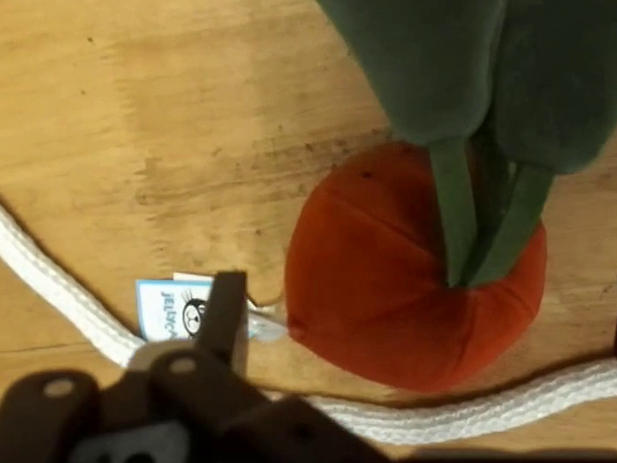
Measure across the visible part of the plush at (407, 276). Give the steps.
Real size ≈ 7.6 cm
Endpoints: (303, 209), (512, 343)
Apparent size = √((512 - 303)² + (343 - 209)²) = 248 px
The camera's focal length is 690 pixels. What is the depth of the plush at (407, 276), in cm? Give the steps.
Distance from the camera = focal length × real size / apparent size = 690 × 7.6 / 248 = 21.1 cm
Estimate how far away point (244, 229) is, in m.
0.275
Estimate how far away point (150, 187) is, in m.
0.276
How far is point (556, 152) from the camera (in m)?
0.180
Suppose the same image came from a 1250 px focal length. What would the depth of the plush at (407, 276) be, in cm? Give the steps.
Distance from the camera = focal length × real size / apparent size = 1250 × 7.6 / 248 = 38.3 cm
